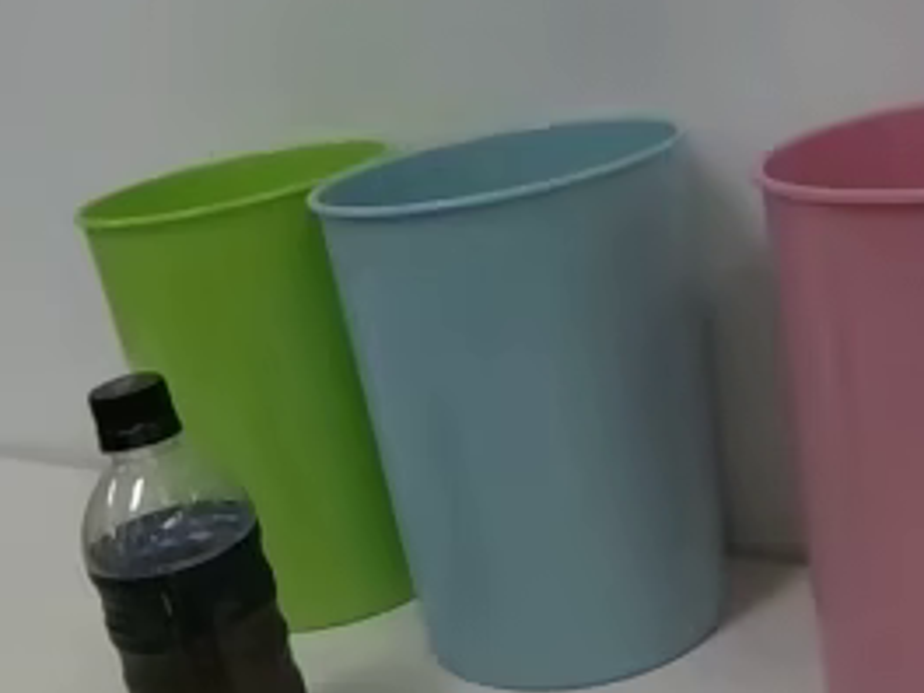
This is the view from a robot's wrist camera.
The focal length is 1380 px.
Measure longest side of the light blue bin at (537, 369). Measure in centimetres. ~26.1 cm
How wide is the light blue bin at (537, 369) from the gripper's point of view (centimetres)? ~14.4 cm
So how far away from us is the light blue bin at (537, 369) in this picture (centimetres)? ~54.6 cm
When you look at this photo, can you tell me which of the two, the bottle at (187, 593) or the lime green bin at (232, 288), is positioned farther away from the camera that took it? The lime green bin
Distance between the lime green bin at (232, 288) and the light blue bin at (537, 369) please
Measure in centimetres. ~16.4 cm
